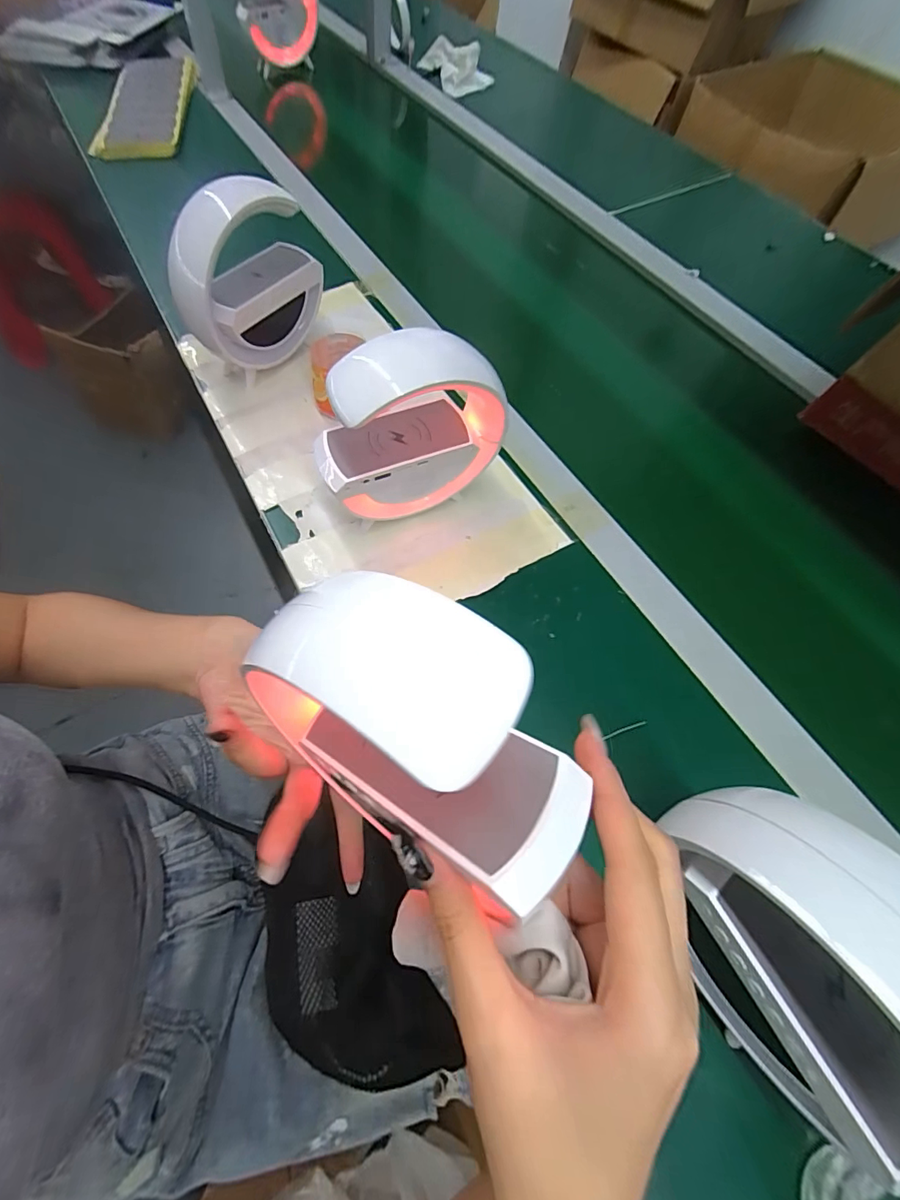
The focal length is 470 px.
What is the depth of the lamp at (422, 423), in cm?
37.5
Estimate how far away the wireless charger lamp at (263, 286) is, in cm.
47.3
